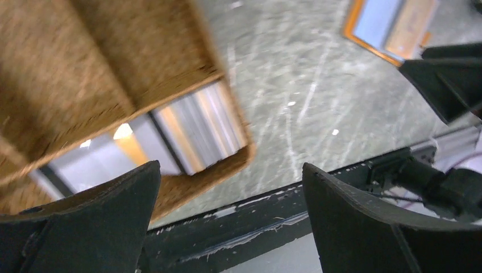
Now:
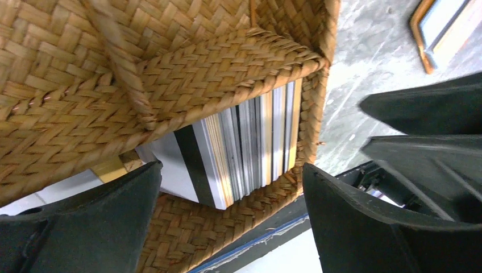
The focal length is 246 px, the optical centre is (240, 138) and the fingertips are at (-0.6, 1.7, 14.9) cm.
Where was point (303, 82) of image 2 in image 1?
[221, 88]
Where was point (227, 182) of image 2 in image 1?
[193, 155]
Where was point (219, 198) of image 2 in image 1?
[188, 166]
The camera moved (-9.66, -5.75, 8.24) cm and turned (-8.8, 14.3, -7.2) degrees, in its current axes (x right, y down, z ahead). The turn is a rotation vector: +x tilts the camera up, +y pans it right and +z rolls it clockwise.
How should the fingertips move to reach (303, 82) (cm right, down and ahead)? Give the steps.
In image 1: (221, 88)
Lens distortion: small
Without the rotation = (221, 88) rotated by (8.8, -14.3, 7.2) degrees = (164, 37)
Parallax in x = 164 - 303 = -139 px
Pixels from centre = 164 - 240 = -76 px
Depth = (focal length * move right - pixels from centre * move ahead) / parallax = (246 * (-9.66) - (-76) * 8.24) / (-139) = (-2376.36 - (-626.24)) / (-139) = -1750.12 / (-139) = 12.6 cm
Right of the camera = (x - centre x) * depth / focal length = (303 - 240) * 12.6 / 246 = 3.2 cm
Down from the camera = (y - centre y) * depth / focal length = (82 - 138) * 12.6 / 246 = -2.9 cm
From the fingertips = (right, down, depth) - fingertips = (3.2, -2.9, 12.6) - (-0.6, 1.7, 14.9) = (3.8, -4.6, -2.3) cm
Between the fingers? no
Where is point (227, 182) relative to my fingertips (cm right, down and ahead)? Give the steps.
In image 1: (193, 155)
Lens distortion: small
Without the rotation = (193, 155) rotated by (8.8, -14.3, 7.2) degrees = (125, 106)
Parallax in x = 125 - 227 = -102 px
Pixels from centre = 125 - 240 = -115 px
Depth = (focal length * move right - pixels from centre * move ahead) / parallax = (246 * (-9.66) - (-115) * 8.24) / (-102) = (-2376.36 - (-947.6)) / (-102) = -1428.76 / (-102) = 14.0 cm
Right of the camera = (x - centre x) * depth / focal length = (227 - 240) * 14.0 / 246 = -0.7 cm
Down from the camera = (y - centre y) * depth / focal length = (182 - 138) * 14.0 / 246 = 2.5 cm
From the fingertips = (right, down, depth) - fingertips = (-0.7, 2.5, 14.0) - (-0.6, 1.7, 14.9) = (-0.1, 0.8, -0.9) cm
Between the fingers? yes
